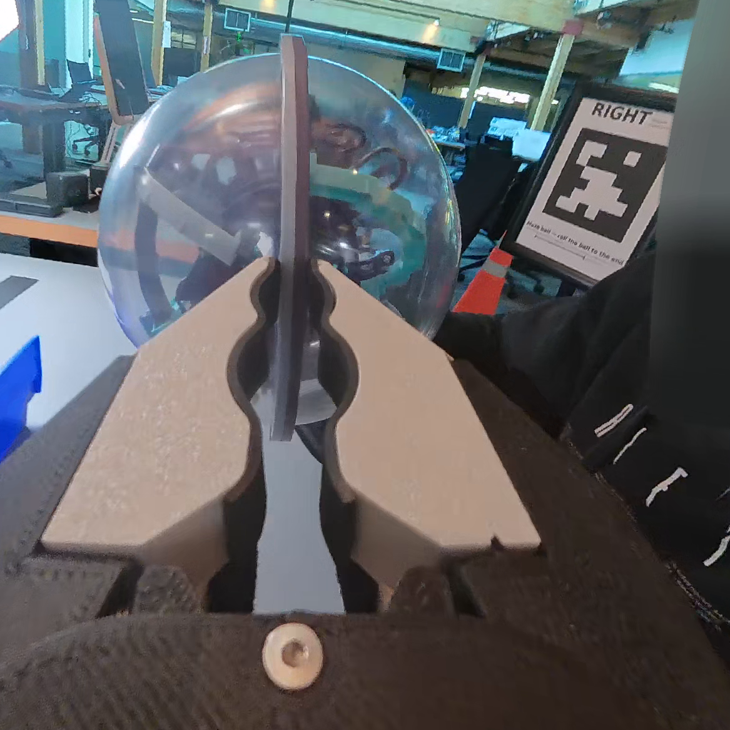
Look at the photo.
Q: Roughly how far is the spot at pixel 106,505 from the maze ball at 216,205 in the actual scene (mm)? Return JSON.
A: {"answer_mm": 106}
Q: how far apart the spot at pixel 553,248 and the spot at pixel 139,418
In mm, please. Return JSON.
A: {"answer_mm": 951}
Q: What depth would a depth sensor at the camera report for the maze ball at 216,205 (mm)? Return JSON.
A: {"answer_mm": 146}
